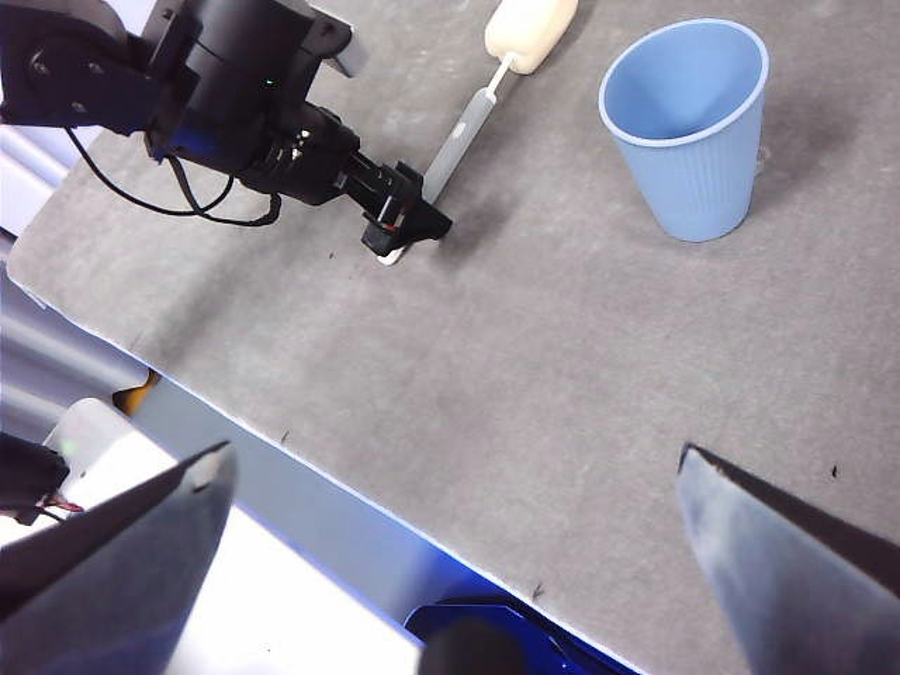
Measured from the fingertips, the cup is 0.29 meters away.
